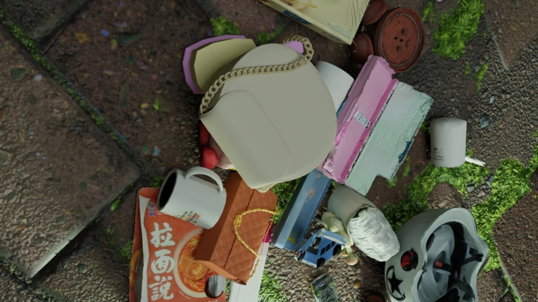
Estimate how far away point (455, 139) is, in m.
1.325
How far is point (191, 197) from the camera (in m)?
0.978
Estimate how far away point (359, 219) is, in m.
1.199
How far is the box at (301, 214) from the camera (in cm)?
119.1
